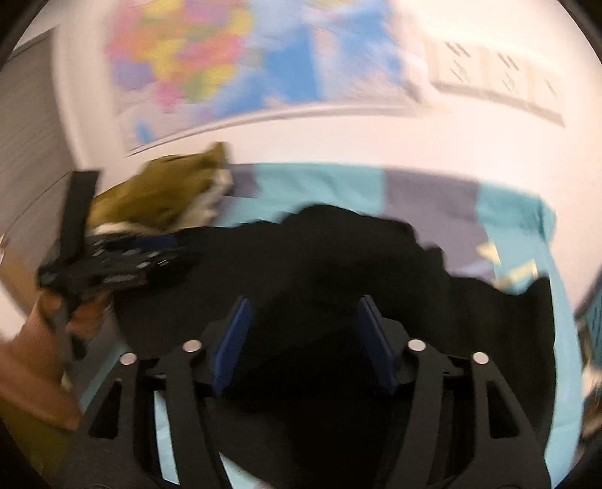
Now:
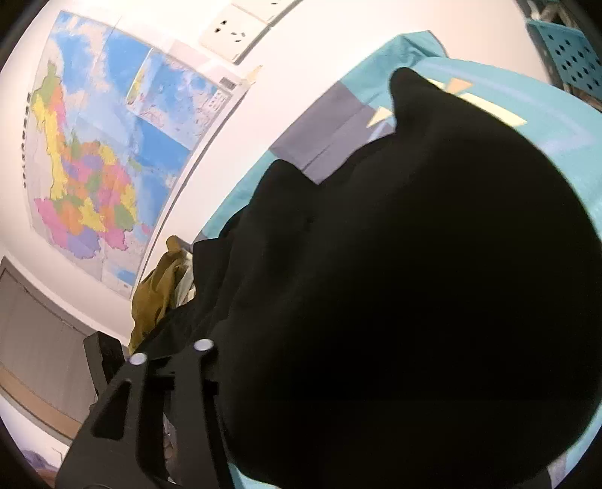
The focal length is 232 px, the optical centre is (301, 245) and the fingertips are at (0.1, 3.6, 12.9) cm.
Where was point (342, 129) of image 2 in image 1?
[454, 223]
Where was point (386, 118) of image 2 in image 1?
[493, 262]
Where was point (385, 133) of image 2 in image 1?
[486, 279]
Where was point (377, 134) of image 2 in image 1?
[478, 271]
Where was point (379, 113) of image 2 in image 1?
[490, 248]
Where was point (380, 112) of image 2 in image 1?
[491, 247]
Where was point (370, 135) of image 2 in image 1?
[471, 264]
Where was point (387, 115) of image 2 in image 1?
[495, 259]
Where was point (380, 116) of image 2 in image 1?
[490, 252]
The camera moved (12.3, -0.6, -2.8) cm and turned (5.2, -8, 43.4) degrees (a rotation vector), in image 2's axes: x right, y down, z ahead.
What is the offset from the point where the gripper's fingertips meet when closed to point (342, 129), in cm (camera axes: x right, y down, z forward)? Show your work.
Match in image 1: (454, 223)
Lens distortion: too large to triangulate
Depth by eye ≈ 28.4 cm
Right of the camera ≈ 5.6 cm
Down from the camera ≈ -15.8 cm
Offset = (right, down, depth) - fingertips = (5.6, -15.8, 28.4) - (0.1, 3.6, 12.9) = (5.5, -19.4, 15.5) cm
Between the fingers? no
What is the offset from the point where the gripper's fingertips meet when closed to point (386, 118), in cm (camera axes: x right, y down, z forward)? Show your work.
Match in image 1: (493, 262)
Lens distortion: too large to triangulate
Depth by eye ≈ 21.0 cm
Right of the camera ≈ 9.2 cm
Down from the camera ≈ -13.7 cm
Offset = (right, down, depth) - fingertips = (9.2, -13.7, 21.0) - (0.1, 3.6, 12.9) = (9.1, -17.3, 8.1) cm
Between the fingers? no
